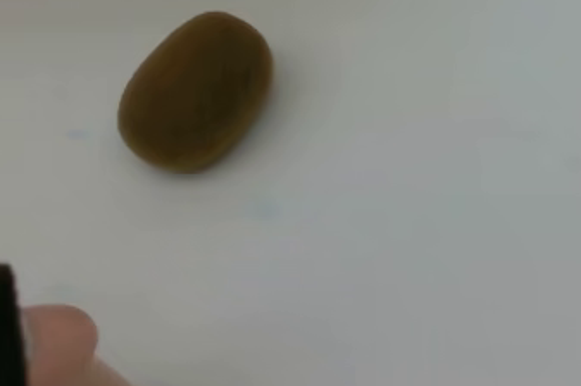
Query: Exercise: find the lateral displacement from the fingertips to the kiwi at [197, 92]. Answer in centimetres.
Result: 6.3 centimetres left
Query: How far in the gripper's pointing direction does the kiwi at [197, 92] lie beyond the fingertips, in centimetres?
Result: Around 31.4 centimetres
